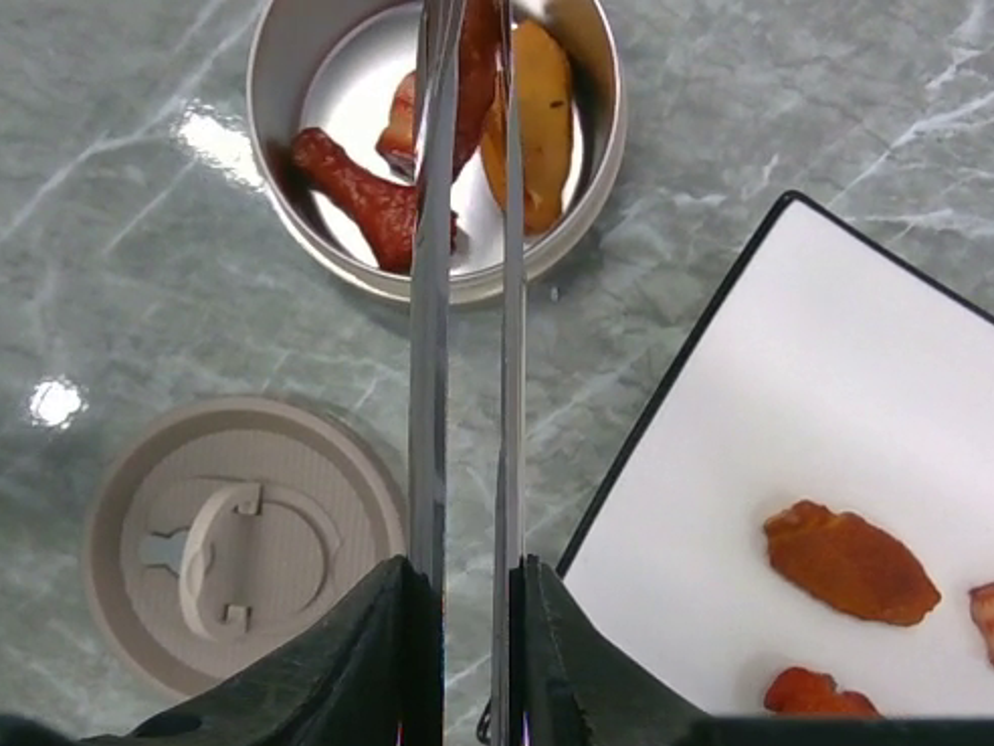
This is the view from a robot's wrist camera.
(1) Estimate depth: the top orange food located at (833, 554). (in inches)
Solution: 10.8 inches
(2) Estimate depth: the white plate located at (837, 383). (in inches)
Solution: 10.8 inches
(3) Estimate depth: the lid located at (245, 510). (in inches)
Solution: 10.8 inches
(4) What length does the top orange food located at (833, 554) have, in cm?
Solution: 6.5 centimeters
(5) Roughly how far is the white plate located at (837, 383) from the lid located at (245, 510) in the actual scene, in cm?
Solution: 21.0 centimeters
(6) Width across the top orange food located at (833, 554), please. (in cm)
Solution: 3.1 centimeters
